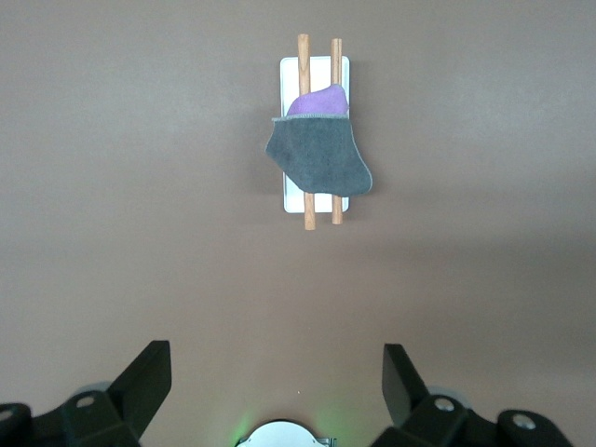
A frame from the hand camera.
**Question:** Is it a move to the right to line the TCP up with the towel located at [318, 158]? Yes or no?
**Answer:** Yes

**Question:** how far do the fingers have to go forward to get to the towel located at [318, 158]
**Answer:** Along where the gripper points, the separation between its tips and the towel located at [318, 158] is 30.7 cm.

